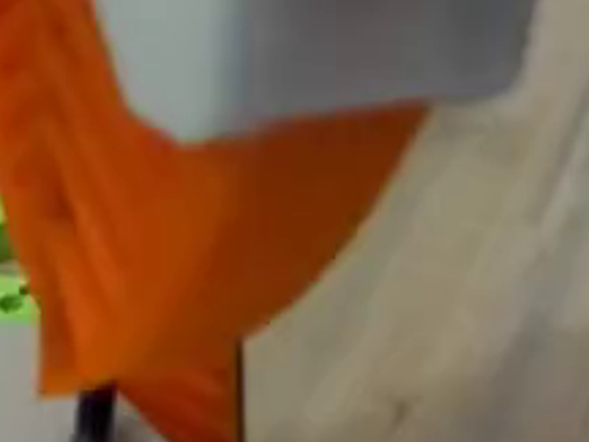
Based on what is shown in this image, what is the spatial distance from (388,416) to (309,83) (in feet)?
1.02

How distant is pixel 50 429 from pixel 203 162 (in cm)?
6.6

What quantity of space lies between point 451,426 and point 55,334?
265 mm

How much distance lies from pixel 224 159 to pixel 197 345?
0.03 metres

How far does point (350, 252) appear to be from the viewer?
0.45 meters

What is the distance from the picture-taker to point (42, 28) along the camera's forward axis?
0.385 feet

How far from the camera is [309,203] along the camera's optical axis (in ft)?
0.32

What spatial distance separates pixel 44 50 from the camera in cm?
11.8

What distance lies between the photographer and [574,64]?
588 mm

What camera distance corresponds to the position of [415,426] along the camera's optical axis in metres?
0.37

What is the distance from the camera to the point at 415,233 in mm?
461

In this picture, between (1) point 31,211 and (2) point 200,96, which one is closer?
(2) point 200,96

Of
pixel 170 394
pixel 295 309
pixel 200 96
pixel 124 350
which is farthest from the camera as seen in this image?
pixel 295 309

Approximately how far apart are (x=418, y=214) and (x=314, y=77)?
0.40 m

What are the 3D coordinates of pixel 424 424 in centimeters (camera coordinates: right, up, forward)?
(4.8, -7.5, 37.3)

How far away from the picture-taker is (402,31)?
8.0cm

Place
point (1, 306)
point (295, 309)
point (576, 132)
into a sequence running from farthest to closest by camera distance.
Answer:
1. point (576, 132)
2. point (295, 309)
3. point (1, 306)

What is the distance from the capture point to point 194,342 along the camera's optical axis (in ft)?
0.37

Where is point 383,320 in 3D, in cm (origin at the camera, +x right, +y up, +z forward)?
(3.6, -4.1, 41.5)

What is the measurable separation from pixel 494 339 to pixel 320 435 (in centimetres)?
8.9

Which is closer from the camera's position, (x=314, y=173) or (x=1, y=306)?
(x=314, y=173)

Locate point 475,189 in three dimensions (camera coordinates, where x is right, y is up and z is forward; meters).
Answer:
(0.088, 0.015, 0.488)

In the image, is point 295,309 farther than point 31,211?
Yes
